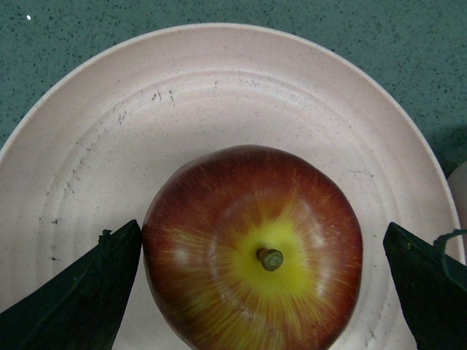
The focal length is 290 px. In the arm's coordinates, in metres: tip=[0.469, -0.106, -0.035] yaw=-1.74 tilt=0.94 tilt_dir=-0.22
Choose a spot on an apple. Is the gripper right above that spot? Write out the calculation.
Apple: at (252, 270)
Spot straight below the gripper: (262, 232)
Error right in the picture ≈ -0.007 m
Error up in the picture ≈ -0.014 m
Picture right, in the arm's axes = (cos(yaw), sin(yaw)) = (cos(-1.74), sin(-1.74)) = (-0.168, -0.986)
Picture up, in the arm's axes = (-sin(yaw), cos(yaw)) = (0.986, -0.168)
Move = error right × picture right + error up × picture up = -0.007 × (-0.168, -0.986) + (-0.014) × (0.986, -0.168) = (-0.013, 0.009) m
New position = tip + move = (0.469, -0.106) + (-0.013, 0.009) = (0.456, -0.097) m
Distance to move = √((-0.013)² + 0.009²) = 0.016 m
Lined up (within 0.02 m)? 0.016 < 0.02, so yes
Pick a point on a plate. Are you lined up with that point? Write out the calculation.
Plate: at (219, 87)
Spot straight below the gripper: (262, 232)
Error right in the picture ≈ -0.016 m
Error up in the picture ≈ 0.090 m
Picture right, in the arm's axes = (cos(yaw), sin(yaw)) = (cos(-1.74), sin(-1.74)) = (-0.168, -0.986)
Picture up, in the arm's axes = (-sin(yaw), cos(yaw)) = (0.986, -0.168)
Move = error right × picture right + error up × picture up = -0.016 × (-0.168, -0.986) + 0.090 × (0.986, -0.168) = (0.091, 0.001) m
New position = tip + move = (0.469, -0.106) + (0.091, 0.001) = (0.560, -0.105) m
Distance to move = √(0.091² + 0.001²) = 0.091 m
Lined up (within 0.02 m)? 0.091 ≥ 0.02, so no
